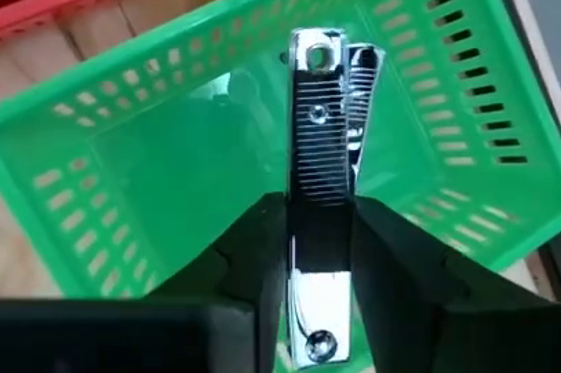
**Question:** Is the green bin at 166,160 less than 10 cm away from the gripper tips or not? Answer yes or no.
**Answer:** Yes

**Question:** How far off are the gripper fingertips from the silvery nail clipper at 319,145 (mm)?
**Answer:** 20 mm

